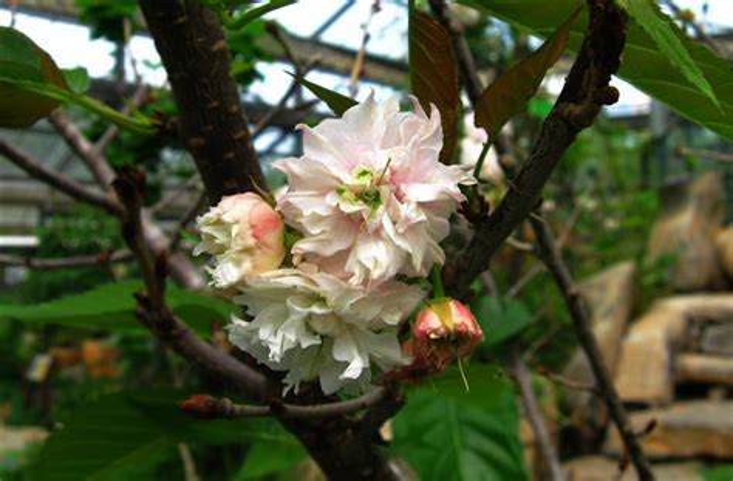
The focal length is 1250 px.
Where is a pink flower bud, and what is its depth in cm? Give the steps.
Position in the image: (242, 238)
Edges: (217, 286), (260, 197)
Span in pixels = sqrt((260 - 217)**2 + (286 - 197)**2) = 99 px
Physical span ~ 2.4 cm
Distance from the camera = focal length * physical span / span in pixels = 1250 * 2.4 / 99 = 30.3 cm
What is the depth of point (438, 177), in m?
0.298
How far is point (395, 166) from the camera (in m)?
0.299
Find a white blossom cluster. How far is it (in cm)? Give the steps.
Position in the image: (339, 246)
Edges: (271, 367), (416, 104)
Span in pixels = sqrt((416 - 271)**2 + (367 - 104)**2) = 300 px
Physical span ~ 7.2 cm
Distance from the camera = focal length * physical span / span in pixels = 1250 * 7.2 / 300 = 30.0 cm
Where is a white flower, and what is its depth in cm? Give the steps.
Position in the image: (371, 194)
Edges: (334, 274), (415, 101)
Span in pixels = sqrt((415 - 334)**2 + (274 - 101)**2) = 191 px
Physical span ~ 4.6 cm
Distance from the camera = focal length * physical span / span in pixels = 1250 * 4.6 / 191 = 30.1 cm
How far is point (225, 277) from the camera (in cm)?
30.0
